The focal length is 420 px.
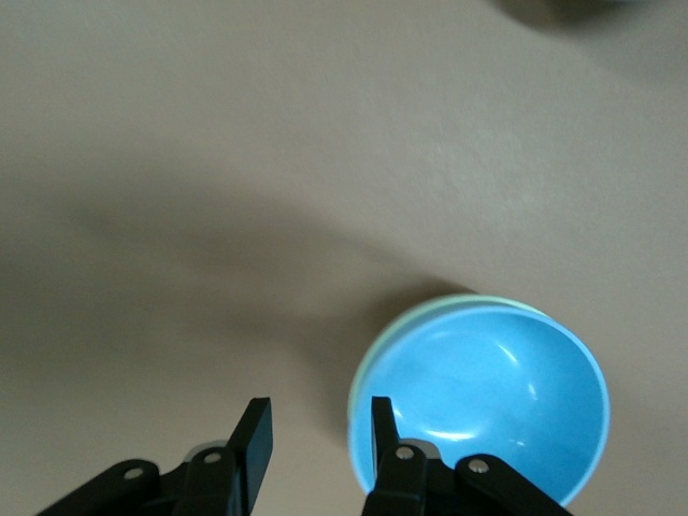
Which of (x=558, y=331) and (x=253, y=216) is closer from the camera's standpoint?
(x=558, y=331)

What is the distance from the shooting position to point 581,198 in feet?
0.836

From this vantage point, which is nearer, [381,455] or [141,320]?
[381,455]

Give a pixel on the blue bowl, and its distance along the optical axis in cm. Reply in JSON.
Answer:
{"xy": [484, 391], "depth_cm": 26.1}

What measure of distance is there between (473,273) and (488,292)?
0.016 m

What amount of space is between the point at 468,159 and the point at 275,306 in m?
0.151

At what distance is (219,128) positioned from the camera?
24.8 cm

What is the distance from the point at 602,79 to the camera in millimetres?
241

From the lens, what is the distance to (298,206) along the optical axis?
25.7 cm

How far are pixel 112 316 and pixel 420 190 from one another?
0.215 m

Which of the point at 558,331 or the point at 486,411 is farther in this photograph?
the point at 486,411

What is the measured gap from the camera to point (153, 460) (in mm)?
293

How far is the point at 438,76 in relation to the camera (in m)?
0.242

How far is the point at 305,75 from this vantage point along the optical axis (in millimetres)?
242

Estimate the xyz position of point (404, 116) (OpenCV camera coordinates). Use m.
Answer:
(0.034, -0.087, 0.246)

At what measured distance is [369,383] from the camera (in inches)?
8.50

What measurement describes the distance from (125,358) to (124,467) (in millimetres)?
193

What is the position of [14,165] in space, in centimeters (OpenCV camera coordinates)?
(-20.4, -6.0, 25.3)
